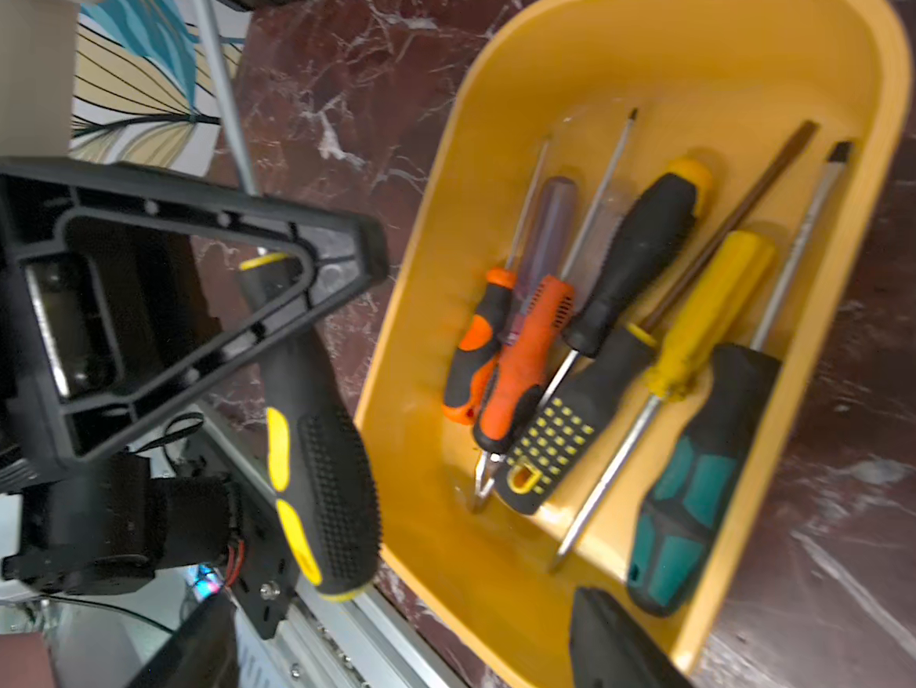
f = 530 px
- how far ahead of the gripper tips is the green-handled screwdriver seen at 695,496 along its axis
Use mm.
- 83 millimetres.
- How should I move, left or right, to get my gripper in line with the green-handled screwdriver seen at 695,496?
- Right.
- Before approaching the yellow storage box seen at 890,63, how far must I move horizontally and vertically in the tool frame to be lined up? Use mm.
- Right by 133 millimetres; up by 81 millimetres.
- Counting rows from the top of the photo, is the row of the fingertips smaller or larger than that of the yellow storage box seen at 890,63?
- Larger.
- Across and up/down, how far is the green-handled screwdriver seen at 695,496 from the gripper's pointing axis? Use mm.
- Right by 106 millimetres; down by 52 millimetres.
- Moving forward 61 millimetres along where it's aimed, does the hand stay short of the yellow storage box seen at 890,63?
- Yes.
